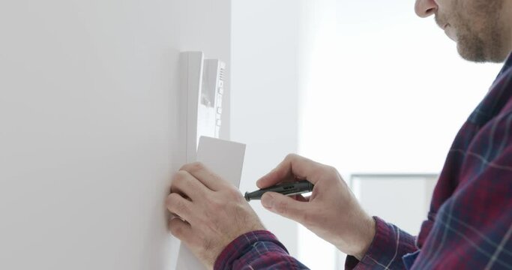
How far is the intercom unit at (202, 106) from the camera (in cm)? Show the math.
Edge pixels: (189, 51), (194, 160)
True span ≈ 13.7 cm
Span in pixels = √((194 - 189)² + (160 - 51)²) = 109 px
Focal length ≈ 640 px
Distance = focal length · true span / span in pixels = 640 · 13.7 / 109 = 80.4 cm
